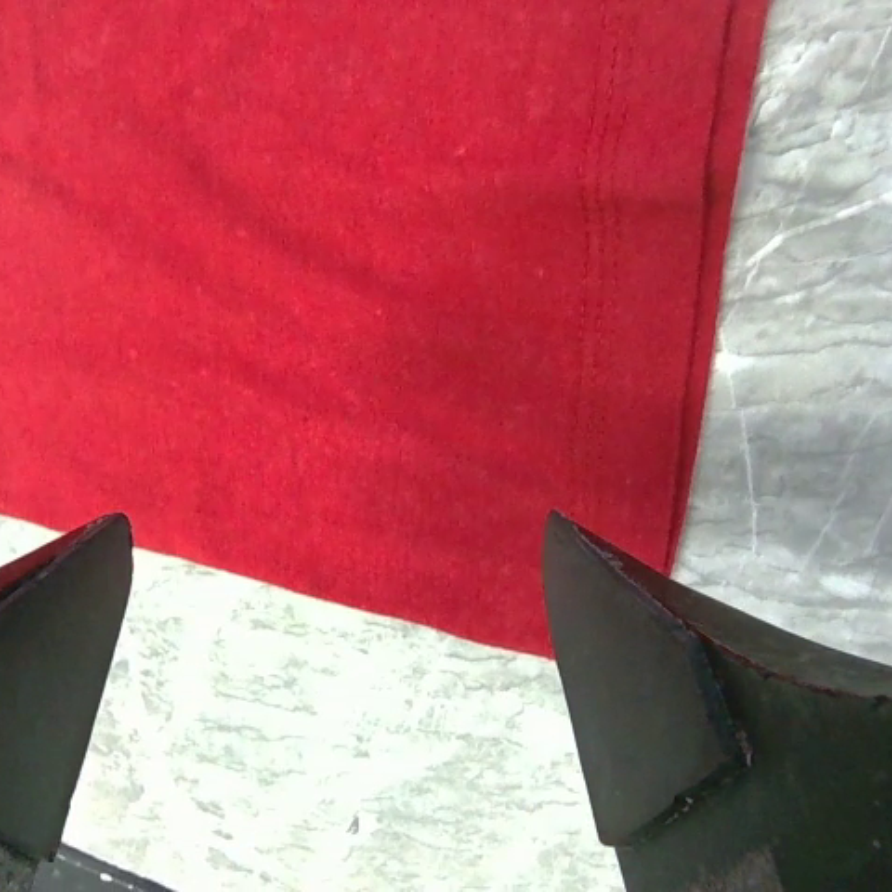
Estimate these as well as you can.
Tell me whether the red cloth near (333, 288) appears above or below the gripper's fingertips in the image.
above
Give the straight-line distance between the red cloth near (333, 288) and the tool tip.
7.5 centimetres
